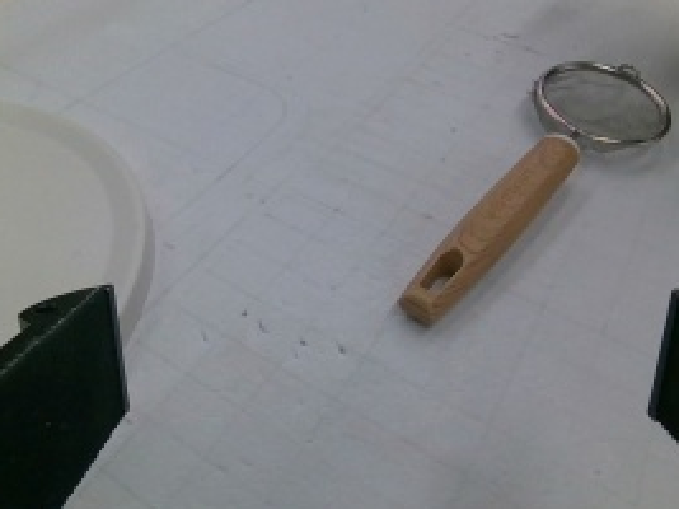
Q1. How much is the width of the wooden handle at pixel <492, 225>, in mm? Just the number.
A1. 21

